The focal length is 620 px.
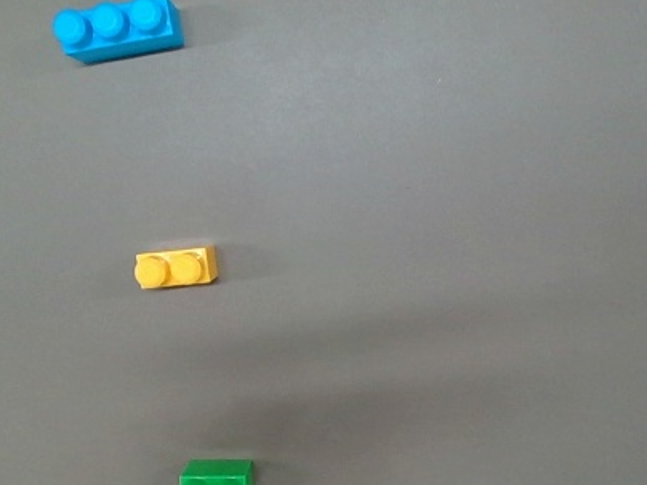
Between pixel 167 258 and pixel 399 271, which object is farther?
pixel 399 271

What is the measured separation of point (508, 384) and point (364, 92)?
11.95 inches

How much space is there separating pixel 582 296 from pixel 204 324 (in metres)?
0.355

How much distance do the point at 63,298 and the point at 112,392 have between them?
10.3 cm

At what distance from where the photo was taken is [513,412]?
586 millimetres

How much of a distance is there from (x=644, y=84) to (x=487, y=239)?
190 mm

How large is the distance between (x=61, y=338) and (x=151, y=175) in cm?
18.1

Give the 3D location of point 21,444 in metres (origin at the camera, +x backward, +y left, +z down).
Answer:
(-0.599, 0.302, 0.201)

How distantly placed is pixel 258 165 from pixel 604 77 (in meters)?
0.314

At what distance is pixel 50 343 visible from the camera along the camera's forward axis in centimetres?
58.9

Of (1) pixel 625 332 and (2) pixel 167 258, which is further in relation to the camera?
(1) pixel 625 332

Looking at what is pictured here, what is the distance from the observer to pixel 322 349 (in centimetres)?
58.4

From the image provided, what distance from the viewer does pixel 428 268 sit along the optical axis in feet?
1.887

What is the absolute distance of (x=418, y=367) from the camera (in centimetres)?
58.4

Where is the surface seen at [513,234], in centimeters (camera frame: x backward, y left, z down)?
(-57.1, -17.3, -0.7)

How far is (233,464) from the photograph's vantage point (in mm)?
588

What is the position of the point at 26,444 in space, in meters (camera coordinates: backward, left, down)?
(-0.599, 0.297, 0.201)

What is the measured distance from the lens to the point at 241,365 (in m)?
0.587

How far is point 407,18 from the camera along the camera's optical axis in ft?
1.826

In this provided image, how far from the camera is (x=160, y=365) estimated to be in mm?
589

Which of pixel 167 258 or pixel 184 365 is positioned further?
pixel 184 365
